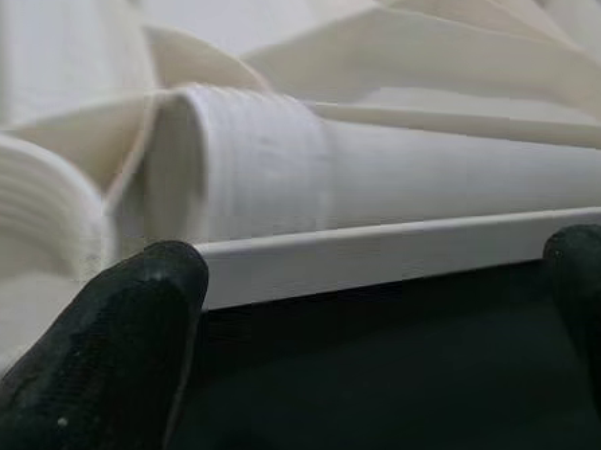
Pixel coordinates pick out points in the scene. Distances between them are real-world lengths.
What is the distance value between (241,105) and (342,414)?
9.9cm

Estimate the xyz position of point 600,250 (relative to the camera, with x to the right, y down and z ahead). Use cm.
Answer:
(4.7, 0.4, 8.3)

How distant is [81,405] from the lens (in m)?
0.064

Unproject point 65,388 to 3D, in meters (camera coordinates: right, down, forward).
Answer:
(-0.026, 0.018, 0.064)

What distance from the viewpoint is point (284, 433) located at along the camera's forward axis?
0.162m

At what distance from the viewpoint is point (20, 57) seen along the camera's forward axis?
0.182m

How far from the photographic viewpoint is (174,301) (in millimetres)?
84

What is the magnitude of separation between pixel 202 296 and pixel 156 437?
0.025m

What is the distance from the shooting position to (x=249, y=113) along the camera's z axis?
141 millimetres

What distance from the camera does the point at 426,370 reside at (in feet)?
0.625

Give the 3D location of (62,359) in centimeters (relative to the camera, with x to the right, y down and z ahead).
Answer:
(-2.7, 1.5, 6.7)

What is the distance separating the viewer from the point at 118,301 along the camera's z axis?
76mm

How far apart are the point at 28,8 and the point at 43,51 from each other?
0.026 metres

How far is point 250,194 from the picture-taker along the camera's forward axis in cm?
13.7

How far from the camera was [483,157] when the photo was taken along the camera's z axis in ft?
0.603
